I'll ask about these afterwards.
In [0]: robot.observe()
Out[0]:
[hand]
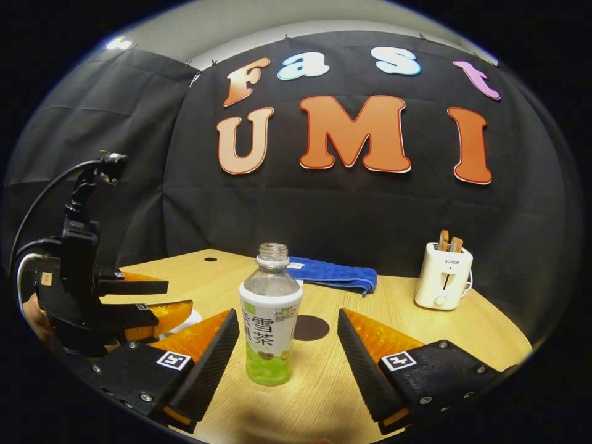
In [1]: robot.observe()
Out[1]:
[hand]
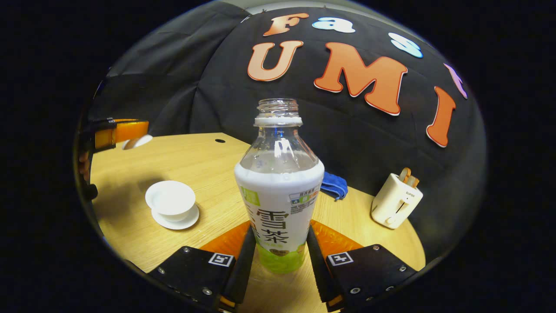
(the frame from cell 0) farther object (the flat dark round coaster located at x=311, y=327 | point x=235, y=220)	point x=235, y=220
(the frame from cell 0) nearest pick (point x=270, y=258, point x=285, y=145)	point x=270, y=258
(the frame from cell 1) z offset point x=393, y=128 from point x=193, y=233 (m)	0.22
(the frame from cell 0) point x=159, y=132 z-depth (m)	0.83
